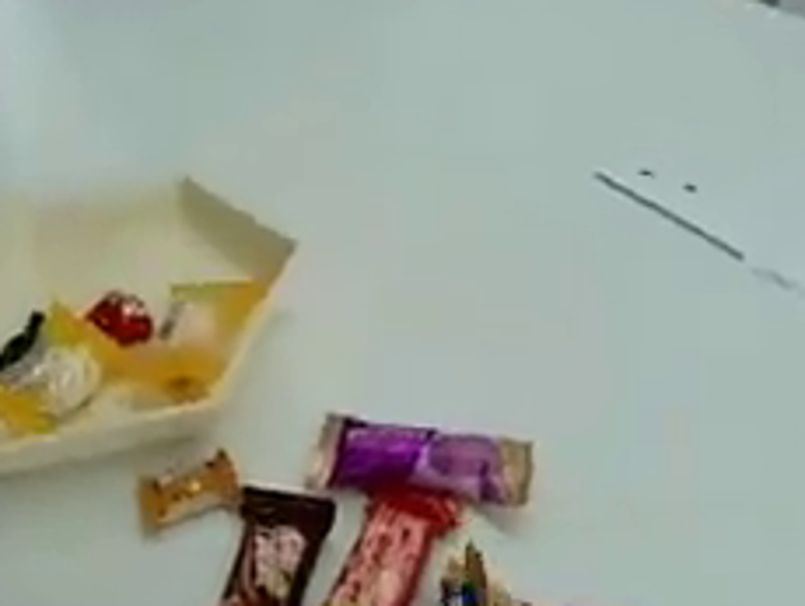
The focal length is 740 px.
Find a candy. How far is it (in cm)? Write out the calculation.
Position in the image: (362, 453)
Edge pixels: (315, 449), (531, 471)
Size in pixels = sqrt((531 - 315)^2 + (471 - 449)^2) = 217 px
Real size ≈ 8.8 cm
Distance = focal length * real size / size in pixels = 740 * 8.8 / 217 = 30.0 cm
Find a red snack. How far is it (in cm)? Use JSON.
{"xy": [379, 583], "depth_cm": 24.4}
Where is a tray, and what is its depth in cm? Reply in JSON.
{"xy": [138, 239], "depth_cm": 40.9}
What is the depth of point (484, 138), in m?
0.54
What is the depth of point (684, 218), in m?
0.47
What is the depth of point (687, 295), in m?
0.40
